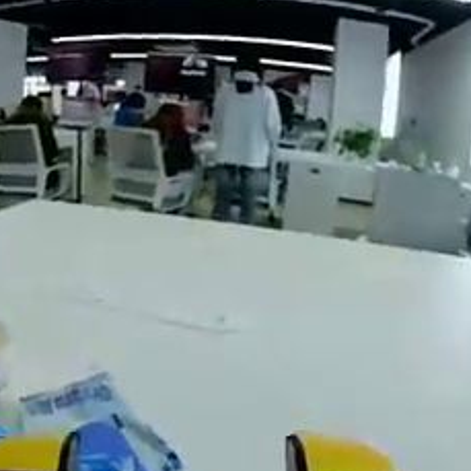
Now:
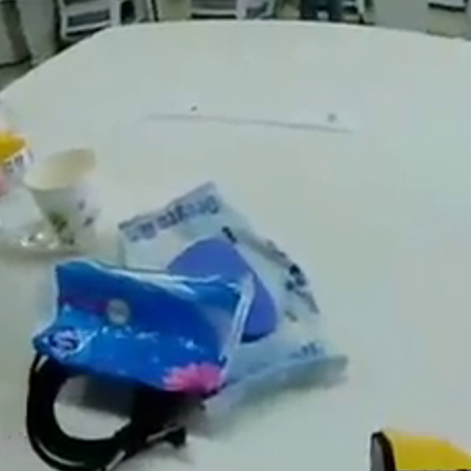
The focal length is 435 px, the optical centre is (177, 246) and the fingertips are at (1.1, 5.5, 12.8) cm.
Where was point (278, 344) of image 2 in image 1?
out of view
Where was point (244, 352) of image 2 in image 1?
out of view
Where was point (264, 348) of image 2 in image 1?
out of view
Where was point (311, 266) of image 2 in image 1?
[187, 452]
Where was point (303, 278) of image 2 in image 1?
[179, 463]
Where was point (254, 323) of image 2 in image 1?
out of view
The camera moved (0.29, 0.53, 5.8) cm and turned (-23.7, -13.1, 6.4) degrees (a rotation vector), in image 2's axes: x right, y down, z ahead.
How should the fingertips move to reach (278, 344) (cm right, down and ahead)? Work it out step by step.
Same point in image 1: out of view, so can't triangulate
Depth ≈ 28.9 cm
Right of the camera ≈ 7.0 cm
Down from the camera ≈ 6.8 cm
Offset = (right, down, depth) - fingertips = (7.0, 6.8, 28.9) - (1.1, 5.5, 12.8) = (5.9, 1.3, 16.1) cm
Between the fingers? no
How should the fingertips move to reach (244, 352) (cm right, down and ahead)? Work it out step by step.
Same point in image 1: out of view, so can't triangulate
Depth ≈ 28.8 cm
Right of the camera ≈ 4.6 cm
Down from the camera ≈ 7.3 cm
Offset = (right, down, depth) - fingertips = (4.6, 7.3, 28.8) - (1.1, 5.5, 12.8) = (3.5, 1.8, 16.0) cm
Between the fingers? no
